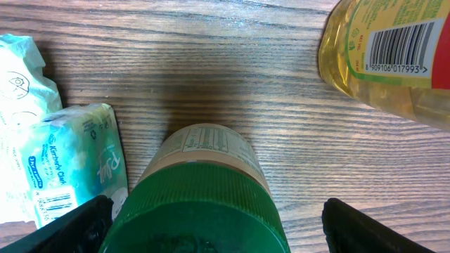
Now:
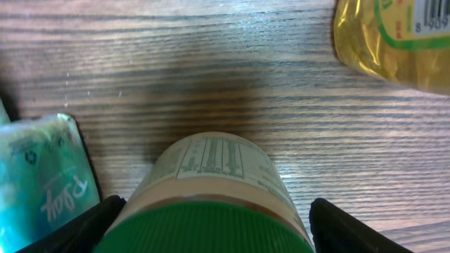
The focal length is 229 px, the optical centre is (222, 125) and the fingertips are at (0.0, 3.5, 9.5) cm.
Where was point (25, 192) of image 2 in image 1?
[90, 159]
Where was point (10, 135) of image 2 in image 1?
[81, 117]
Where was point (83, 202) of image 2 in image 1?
[116, 174]
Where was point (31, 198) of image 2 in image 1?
[93, 164]
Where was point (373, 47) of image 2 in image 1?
[343, 71]
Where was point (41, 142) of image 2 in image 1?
[97, 124]
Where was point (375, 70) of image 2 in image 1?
[344, 89]
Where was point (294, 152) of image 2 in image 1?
[283, 145]
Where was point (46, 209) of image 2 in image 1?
[99, 174]
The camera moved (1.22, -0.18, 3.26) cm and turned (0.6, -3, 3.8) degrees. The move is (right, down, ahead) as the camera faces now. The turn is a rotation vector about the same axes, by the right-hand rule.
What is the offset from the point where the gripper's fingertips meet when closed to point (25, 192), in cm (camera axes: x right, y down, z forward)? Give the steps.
Match in image 1: (90, 159)
Lens distortion: small
Without the rotation = (90, 159) rotated by (-0.6, 3, -3.8) degrees = (108, 169)
Shift in x = 108 − 25 = 83 px
Pixels from centre = 108 − 222 = -114 px
Depth = (focal length × move right − pixels from centre × move ahead) / shift = (229 × 1.22 − (-114) × 3.26) / 83 = (279.38 − (-371.64)) / 83 = 651.02 / 83 = 7.8 cm
Right of the camera ≈ -6.9 cm
Down from the camera ≈ 2.3 cm
From the fingertips = (right, down, depth) − fingertips = (-6.9, 2.3, 7.8) − (0.0, 3.5, 9.5) = (-6.9, -1.2, -1.7) cm
Is that point where the fingertips would close? no
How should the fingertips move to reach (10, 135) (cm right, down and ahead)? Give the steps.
Match in image 1: (81, 117)
Lens distortion: small
Without the rotation = (81, 117) rotated by (-0.6, 3, -3.8) degrees = (97, 128)
Shift in x = 97 − 10 = 87 px
Pixels from centre = 97 − 222 = -125 px
Depth = (focal length × move right − pixels from centre × move ahead) / shift = (229 × 1.22 − (-125) × 3.26) / 87 = (279.38 − (-407.5)) / 87 = 686.88 / 87 = 7.9 cm
Right of the camera = (x − centre x) × depth / focal length = (10 − 222) × 7.9 / 229 = -7.3 cm
Down from the camera = (y − centre y) × depth / focal length = (135 − 125) × 7.9 / 229 = 0.3 cm
From the fingertips = (right, down, depth) − fingertips = (-7.3, 0.3, 7.9) − (0.0, 3.5, 9.5) = (-7.3, -3.2, -1.6) cm
Is that point where the fingertips would close? no
